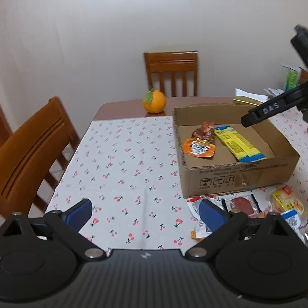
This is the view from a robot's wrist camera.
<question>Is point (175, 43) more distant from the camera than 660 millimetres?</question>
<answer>yep</answer>
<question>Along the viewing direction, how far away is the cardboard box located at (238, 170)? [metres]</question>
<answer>0.275 metres</answer>
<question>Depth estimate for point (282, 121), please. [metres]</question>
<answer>0.515 metres</answer>
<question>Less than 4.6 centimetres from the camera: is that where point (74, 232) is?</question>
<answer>nope</answer>
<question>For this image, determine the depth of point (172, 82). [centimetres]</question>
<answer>122.0 centimetres</answer>
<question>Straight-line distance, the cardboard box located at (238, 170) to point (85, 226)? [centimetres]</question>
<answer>28.5 centimetres</answer>
